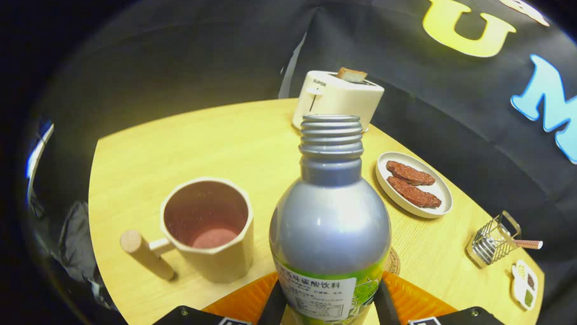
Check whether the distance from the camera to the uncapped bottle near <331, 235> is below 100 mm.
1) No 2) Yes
2)

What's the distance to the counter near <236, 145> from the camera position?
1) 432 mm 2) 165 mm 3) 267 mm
1)

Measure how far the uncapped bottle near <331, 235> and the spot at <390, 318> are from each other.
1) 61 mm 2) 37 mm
1)

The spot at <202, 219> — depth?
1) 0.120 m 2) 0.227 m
2)

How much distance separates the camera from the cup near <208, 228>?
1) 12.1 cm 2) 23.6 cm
2)

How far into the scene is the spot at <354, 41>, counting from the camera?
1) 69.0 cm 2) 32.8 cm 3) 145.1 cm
1)

